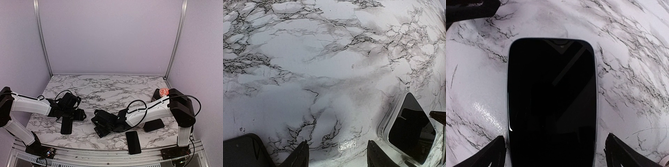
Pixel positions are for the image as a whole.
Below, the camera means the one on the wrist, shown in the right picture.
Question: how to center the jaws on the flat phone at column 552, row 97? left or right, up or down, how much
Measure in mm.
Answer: Needs 3mm left and 38mm up to point at the flat phone at column 552, row 97.

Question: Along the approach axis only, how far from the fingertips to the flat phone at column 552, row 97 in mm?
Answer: That'd be 14mm.

